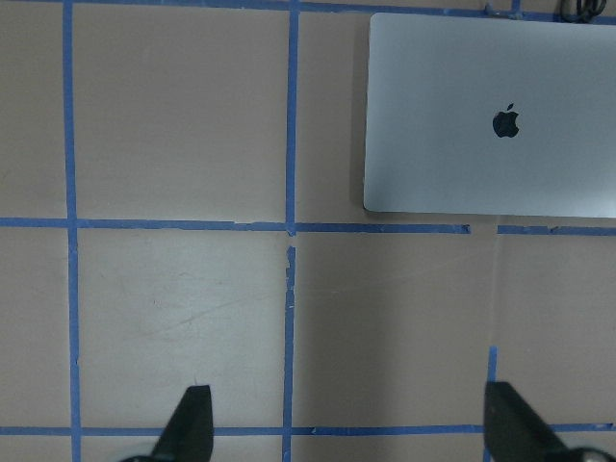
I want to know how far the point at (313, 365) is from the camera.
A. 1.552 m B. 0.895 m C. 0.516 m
C.
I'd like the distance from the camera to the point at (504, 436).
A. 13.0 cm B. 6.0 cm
A.
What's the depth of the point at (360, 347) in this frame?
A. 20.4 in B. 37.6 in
A.
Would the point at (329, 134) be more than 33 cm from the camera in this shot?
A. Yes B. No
A.
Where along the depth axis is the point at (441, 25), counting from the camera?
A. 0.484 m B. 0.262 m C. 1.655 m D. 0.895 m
A.
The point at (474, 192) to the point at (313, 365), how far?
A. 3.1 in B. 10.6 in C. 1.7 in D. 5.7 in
B.
